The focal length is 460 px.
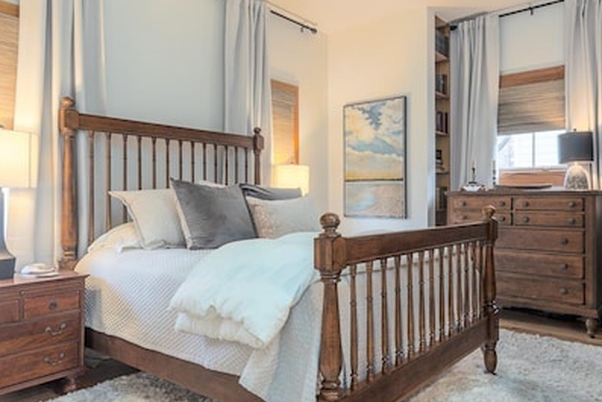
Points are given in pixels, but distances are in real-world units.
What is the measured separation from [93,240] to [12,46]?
1210 millimetres

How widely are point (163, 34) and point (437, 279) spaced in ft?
8.82

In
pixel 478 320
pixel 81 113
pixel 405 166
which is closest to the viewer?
pixel 478 320

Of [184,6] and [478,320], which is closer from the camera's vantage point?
[478,320]

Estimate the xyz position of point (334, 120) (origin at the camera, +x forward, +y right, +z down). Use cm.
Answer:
(507, 38, -89)

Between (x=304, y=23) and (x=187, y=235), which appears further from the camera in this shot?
(x=304, y=23)

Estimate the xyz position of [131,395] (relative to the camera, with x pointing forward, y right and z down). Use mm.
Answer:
(2502, -864, 1002)

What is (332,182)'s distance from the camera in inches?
201

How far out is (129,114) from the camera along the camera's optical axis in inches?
135

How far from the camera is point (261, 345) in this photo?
161 cm

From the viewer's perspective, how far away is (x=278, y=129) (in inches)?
180

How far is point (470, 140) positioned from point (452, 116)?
0.37m

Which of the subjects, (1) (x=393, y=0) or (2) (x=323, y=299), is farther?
(1) (x=393, y=0)

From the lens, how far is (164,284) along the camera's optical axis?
7.34 feet

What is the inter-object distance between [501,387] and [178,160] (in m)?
2.68

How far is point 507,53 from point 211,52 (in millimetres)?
2723

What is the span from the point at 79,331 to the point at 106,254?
0.43 m

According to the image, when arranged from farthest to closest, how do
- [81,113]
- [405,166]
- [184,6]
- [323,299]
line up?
[405,166]
[184,6]
[81,113]
[323,299]

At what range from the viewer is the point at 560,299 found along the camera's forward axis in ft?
11.0

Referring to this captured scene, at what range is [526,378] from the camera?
8.19 feet

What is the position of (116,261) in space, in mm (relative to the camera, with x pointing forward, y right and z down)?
(2607, -982, 325)

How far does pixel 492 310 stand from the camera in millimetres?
2579

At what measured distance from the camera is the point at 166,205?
117 inches
